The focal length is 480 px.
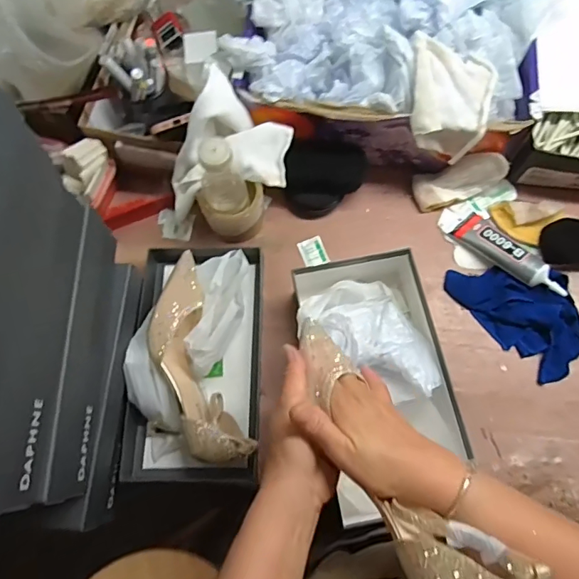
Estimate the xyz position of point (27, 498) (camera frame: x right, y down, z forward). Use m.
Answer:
(-0.222, 0.176, 0.421)

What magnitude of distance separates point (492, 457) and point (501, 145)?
0.404m

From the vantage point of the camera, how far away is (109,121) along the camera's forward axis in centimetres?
73.3

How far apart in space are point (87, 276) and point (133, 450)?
0.770ft

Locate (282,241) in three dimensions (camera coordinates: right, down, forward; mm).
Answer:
(-10, -74, 719)

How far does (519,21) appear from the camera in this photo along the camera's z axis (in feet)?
2.068

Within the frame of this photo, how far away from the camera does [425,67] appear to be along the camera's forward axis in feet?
1.929

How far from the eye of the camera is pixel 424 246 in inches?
27.52

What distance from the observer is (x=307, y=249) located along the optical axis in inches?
27.61

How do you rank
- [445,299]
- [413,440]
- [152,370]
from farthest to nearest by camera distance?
[445,299] → [152,370] → [413,440]

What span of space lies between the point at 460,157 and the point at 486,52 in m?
0.149

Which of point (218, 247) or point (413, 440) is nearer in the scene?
point (413, 440)

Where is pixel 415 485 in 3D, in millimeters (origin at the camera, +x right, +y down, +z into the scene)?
(92, 143, 360)

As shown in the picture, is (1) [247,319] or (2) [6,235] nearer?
(2) [6,235]

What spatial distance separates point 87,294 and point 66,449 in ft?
0.515

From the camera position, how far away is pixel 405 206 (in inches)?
28.43

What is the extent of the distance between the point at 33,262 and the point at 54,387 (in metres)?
0.124

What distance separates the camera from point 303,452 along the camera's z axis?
386 millimetres

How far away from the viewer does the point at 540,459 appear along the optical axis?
0.597m

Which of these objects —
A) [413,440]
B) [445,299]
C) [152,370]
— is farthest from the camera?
[445,299]

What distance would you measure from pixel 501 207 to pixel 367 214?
195 mm

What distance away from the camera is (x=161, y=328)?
0.593 meters
